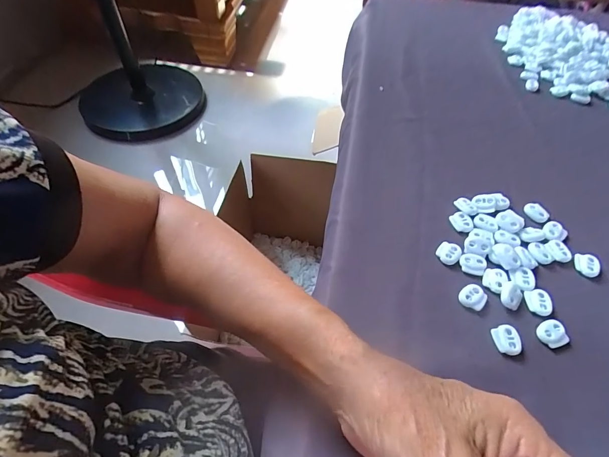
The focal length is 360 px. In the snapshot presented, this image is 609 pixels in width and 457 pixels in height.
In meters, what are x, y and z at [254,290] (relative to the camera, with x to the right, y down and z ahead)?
(-0.034, 0.041, 0.239)

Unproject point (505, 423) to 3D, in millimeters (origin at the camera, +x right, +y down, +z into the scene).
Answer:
(94, 91, 166)

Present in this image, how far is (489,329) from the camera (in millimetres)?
276

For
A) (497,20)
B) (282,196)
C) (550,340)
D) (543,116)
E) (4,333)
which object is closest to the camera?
(4,333)

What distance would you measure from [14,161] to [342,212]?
25.1 cm

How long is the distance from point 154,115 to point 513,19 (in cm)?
107.9

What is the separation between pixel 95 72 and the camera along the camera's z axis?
1242 millimetres

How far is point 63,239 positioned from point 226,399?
6.34 inches

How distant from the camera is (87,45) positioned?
121.4 centimetres

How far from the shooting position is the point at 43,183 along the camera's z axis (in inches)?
7.70

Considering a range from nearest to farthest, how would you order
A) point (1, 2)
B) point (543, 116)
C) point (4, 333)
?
point (4, 333) → point (543, 116) → point (1, 2)

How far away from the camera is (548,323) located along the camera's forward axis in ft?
0.91

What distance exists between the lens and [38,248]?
0.646 feet

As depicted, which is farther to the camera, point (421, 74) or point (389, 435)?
point (421, 74)

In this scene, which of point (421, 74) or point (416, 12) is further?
point (416, 12)

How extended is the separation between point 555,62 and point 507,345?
45.8 cm

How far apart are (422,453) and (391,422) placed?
0.68 inches

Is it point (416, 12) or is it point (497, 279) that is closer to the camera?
point (497, 279)

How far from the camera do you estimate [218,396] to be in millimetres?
273

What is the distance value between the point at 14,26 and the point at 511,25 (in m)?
1.40

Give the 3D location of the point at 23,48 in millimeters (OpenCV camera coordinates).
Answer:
(-925, -591, 1171)

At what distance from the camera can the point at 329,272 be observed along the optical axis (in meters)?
0.31

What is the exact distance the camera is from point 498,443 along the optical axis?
163mm
